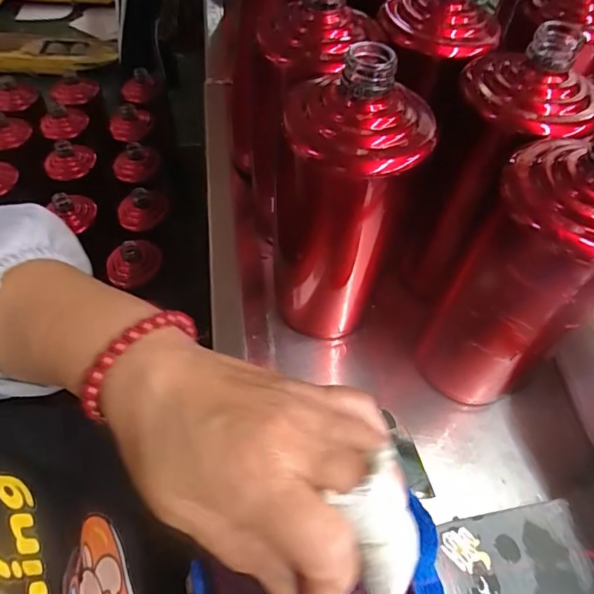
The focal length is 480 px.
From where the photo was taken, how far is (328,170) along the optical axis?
0.240 meters

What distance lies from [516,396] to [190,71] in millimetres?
1189

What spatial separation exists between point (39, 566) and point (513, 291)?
259 millimetres

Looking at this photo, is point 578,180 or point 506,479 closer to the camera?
point 578,180

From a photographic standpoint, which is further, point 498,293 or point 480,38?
point 480,38

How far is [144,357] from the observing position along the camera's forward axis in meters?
0.214

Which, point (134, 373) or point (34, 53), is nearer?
point (134, 373)

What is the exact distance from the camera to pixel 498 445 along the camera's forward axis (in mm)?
327

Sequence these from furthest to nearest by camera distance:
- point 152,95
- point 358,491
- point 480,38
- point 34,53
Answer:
1. point 34,53
2. point 152,95
3. point 480,38
4. point 358,491

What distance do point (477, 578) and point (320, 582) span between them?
156 millimetres

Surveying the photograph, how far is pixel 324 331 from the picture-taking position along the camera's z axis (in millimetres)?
357

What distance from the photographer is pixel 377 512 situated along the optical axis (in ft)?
0.567

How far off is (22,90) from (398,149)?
2.793 feet

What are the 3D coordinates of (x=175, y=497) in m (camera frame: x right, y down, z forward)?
(-0.046, 0.076, 0.181)

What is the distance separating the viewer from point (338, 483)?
17.3cm

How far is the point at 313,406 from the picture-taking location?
205mm

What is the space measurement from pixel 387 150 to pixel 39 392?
242 mm

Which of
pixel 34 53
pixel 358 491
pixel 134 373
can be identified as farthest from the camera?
pixel 34 53

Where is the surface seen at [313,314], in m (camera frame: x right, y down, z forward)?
(0.012, 0.013, 0.354)

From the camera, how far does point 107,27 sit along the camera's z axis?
1831 mm

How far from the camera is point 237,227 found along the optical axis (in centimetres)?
42.6

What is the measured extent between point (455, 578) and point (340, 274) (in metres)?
0.193

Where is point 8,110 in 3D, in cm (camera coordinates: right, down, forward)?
(-50.9, -32.8, 83.8)
